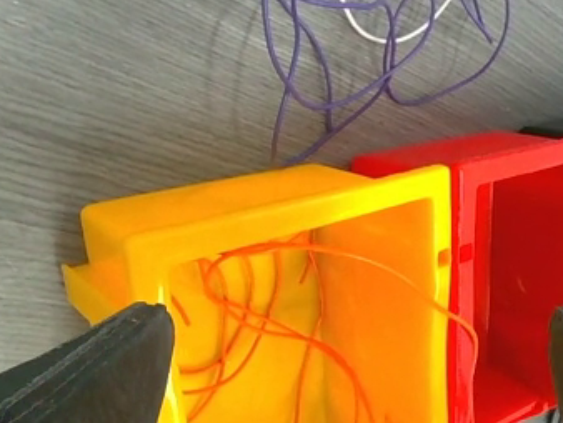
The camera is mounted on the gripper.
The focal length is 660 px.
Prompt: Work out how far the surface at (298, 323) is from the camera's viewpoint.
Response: 30.5 centimetres.

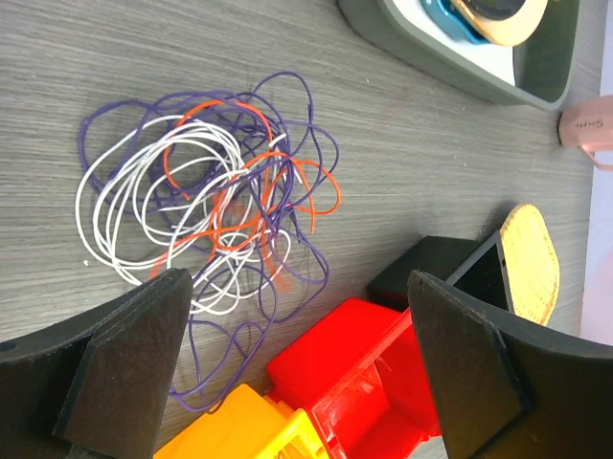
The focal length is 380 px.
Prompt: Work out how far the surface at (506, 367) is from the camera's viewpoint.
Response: 7.9 centimetres.

